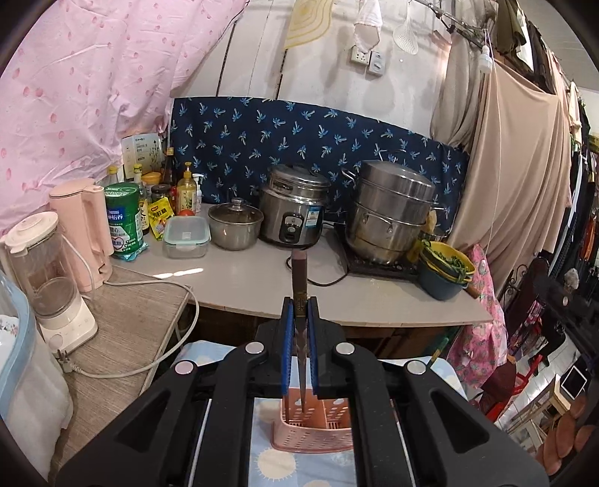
- the counter located at (243, 277) z distance from camera: 62.5 centimetres
- measured depth of the pink perforated utensil basket located at (318, 431): 20.8 centimetres
- the dark brown chopstick located at (300, 285) depth estimate: 10.6 centimetres
- the dark brown chopstick located at (300, 285) distance from the small lidded pot located at (235, 224): 62.0 centimetres
- 3D dist the pink perforated utensil basket located at (318, 431) to point (445, 201): 107.1 centimetres
- dist the rice cooker located at (294, 210) to the steel steamer pot located at (393, 210): 31.5 centimetres
